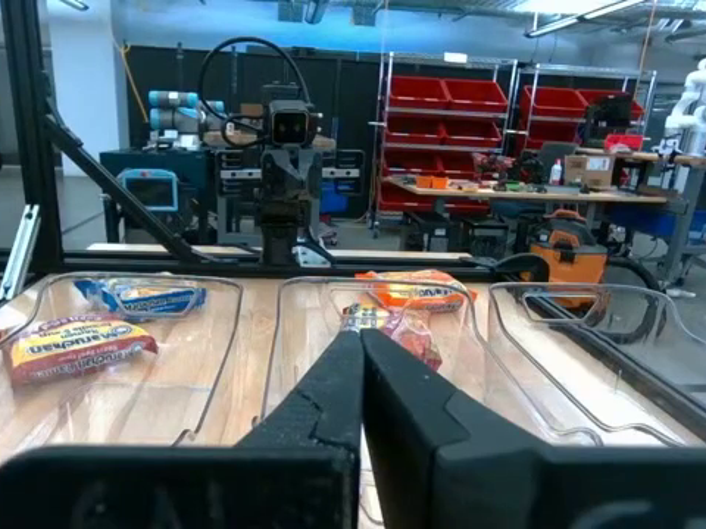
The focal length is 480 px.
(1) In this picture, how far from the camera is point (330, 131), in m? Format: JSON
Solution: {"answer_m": 4.06}
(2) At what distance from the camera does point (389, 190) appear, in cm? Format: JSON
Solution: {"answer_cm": 402}
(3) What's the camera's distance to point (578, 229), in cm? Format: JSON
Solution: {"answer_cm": 294}
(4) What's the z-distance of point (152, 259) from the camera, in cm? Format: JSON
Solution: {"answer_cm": 75}
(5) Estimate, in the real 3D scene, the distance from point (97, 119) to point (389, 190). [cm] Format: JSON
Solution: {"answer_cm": 276}
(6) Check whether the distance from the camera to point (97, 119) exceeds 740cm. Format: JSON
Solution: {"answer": false}
